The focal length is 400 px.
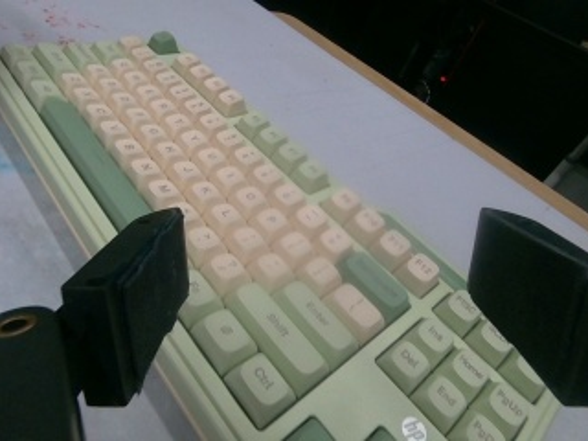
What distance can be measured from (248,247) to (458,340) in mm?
106

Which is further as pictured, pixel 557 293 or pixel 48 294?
pixel 48 294

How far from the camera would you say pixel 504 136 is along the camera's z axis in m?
1.643

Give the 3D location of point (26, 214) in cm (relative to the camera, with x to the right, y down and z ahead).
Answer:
(-13.5, -0.3, 20.2)

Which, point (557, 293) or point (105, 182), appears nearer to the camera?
point (557, 293)

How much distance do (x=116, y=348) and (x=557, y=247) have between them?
8.1cm

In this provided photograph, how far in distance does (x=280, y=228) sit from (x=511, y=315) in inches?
5.17

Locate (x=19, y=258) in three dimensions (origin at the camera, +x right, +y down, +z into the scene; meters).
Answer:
(-0.126, 0.017, 0.183)

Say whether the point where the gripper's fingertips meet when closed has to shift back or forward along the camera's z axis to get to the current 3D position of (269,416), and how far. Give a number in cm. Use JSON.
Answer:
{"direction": "forward", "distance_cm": 2.9}

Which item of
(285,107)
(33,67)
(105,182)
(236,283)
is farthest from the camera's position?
(285,107)

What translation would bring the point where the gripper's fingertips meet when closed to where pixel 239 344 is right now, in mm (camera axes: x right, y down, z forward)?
(-30, 41, 40)

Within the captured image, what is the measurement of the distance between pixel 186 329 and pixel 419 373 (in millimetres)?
97

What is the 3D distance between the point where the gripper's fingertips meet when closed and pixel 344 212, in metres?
0.111

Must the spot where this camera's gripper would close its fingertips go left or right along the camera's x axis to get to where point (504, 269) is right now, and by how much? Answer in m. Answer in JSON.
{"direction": "right", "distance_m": 0.036}

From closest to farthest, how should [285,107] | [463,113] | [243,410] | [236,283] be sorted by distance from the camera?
[243,410] < [236,283] < [285,107] < [463,113]

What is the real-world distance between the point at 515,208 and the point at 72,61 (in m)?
0.379

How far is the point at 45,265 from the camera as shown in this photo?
18.4cm

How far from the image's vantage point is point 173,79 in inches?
10.89

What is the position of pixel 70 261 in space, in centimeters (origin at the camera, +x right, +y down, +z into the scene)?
(-10.6, 2.0, 19.0)

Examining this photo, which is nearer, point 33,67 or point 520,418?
point 520,418

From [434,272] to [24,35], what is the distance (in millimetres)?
367

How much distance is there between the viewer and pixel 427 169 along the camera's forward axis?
14.49 inches

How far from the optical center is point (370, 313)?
179 millimetres

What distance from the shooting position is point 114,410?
149 millimetres

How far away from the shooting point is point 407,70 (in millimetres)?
1753

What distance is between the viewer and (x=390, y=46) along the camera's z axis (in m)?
1.632

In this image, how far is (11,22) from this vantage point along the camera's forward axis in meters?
0.337
